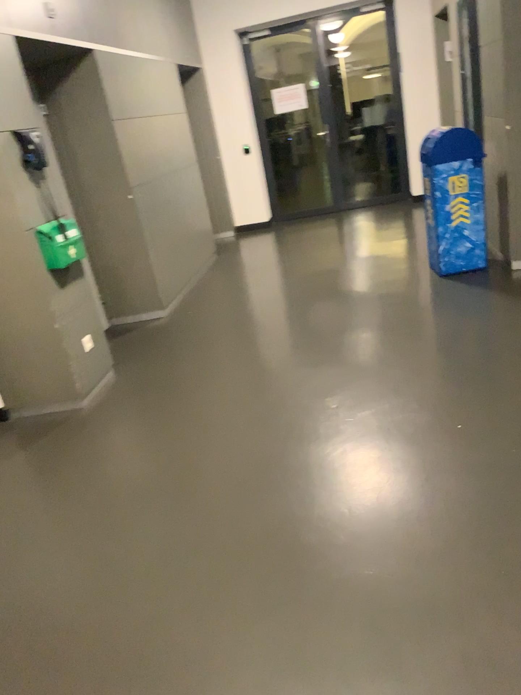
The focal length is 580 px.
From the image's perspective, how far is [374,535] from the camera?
2014 mm

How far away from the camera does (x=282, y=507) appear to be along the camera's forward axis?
2.25 metres

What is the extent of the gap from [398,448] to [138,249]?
9.95 feet

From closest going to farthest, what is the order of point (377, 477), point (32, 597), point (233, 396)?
point (32, 597), point (377, 477), point (233, 396)

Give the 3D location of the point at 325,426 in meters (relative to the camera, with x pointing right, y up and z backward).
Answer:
(0.32, -0.41, -2.75)

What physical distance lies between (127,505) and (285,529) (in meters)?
0.74

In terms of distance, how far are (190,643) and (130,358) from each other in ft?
8.76

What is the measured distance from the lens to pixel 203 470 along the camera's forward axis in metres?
2.61

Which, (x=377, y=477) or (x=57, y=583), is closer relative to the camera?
(x=57, y=583)

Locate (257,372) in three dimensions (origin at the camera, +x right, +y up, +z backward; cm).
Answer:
(-1, -19, -349)

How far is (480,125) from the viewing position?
13.6ft

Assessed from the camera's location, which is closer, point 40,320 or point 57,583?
point 57,583

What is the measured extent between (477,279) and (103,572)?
333 centimetres

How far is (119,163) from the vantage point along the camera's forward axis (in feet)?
15.2

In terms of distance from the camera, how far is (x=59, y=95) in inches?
168

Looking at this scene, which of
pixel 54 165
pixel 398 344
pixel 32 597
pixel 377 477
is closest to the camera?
pixel 32 597

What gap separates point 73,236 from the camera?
3.42 meters

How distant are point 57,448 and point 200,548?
1.32m

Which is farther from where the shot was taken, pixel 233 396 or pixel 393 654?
pixel 233 396

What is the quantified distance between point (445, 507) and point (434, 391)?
2.91 ft

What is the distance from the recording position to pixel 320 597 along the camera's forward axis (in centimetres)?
180

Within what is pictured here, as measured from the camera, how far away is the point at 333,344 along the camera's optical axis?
3.64 meters

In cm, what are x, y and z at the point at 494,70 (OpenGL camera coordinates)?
(154, 177, -382)
